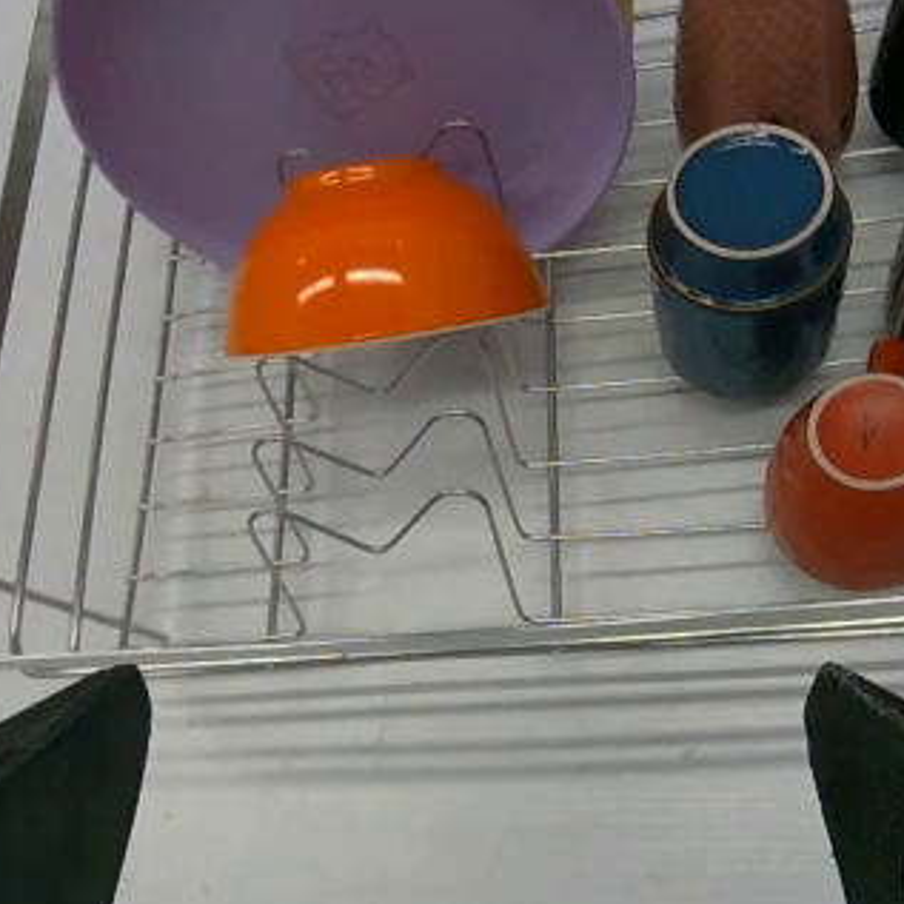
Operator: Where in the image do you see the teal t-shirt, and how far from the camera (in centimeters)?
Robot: not in view
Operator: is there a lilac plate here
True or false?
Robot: true
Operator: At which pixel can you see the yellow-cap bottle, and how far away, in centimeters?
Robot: not in this picture
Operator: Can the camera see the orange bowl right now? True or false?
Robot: true
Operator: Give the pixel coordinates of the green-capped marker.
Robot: no green-capped marker visible
